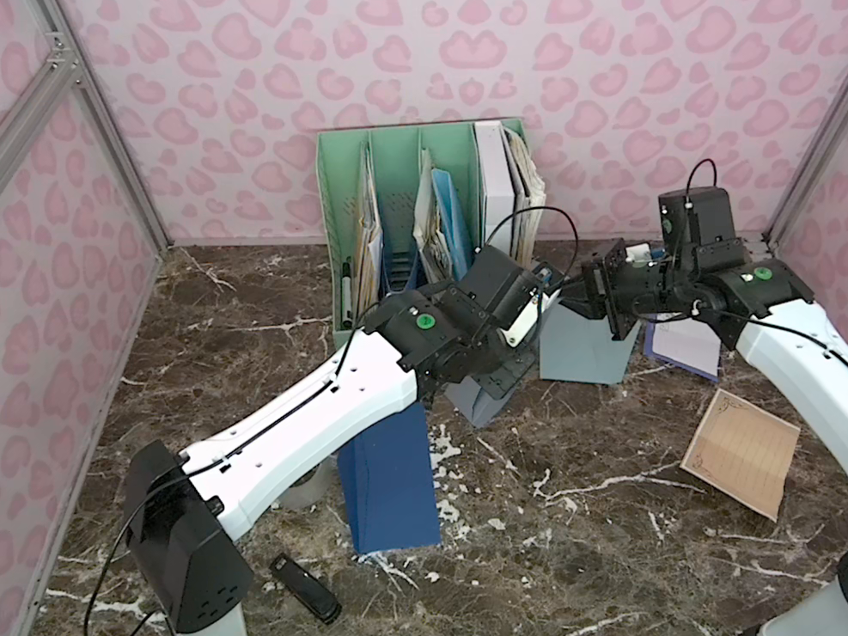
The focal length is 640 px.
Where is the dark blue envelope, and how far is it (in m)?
(389, 487), 0.921 m
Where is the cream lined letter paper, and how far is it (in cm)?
(738, 448), 95.6 cm
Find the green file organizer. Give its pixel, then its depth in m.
(411, 205), 0.908 m
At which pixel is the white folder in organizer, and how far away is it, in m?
(497, 185), 0.934 m
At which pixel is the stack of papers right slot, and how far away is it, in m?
(530, 217), 0.941 m
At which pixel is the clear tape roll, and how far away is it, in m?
(320, 485), 0.894 m
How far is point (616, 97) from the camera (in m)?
1.052
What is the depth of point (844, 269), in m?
1.082
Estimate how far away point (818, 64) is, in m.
1.001
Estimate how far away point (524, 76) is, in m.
1.024
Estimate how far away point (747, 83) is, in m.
1.029
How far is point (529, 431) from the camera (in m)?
0.974
